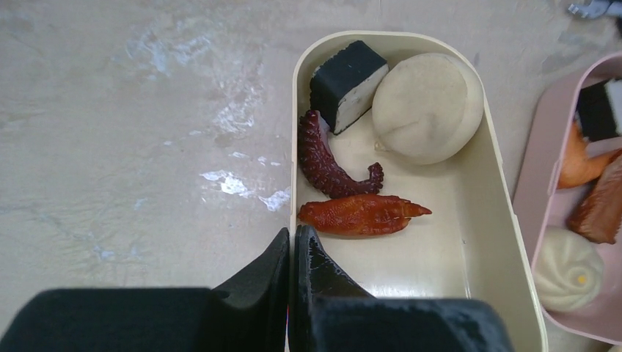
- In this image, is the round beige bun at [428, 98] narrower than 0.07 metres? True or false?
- true
